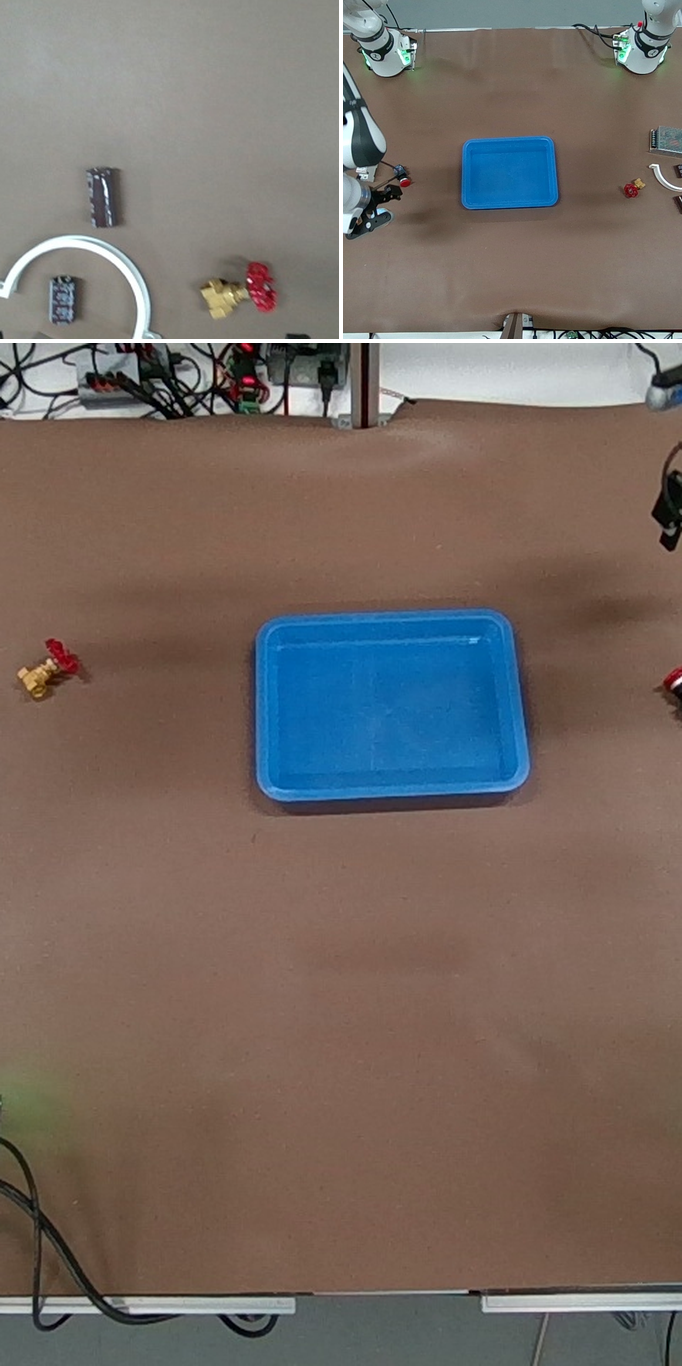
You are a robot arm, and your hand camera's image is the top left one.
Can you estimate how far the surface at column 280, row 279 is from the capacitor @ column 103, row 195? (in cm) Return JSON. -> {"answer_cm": 21.0}
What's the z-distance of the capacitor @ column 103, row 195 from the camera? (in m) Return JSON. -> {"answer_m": 0.495}
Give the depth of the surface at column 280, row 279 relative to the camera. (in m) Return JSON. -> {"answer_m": 0.506}
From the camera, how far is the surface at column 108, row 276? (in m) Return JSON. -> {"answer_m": 0.528}
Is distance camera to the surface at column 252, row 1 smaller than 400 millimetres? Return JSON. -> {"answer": false}
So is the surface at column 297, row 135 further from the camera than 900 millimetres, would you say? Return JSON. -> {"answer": false}
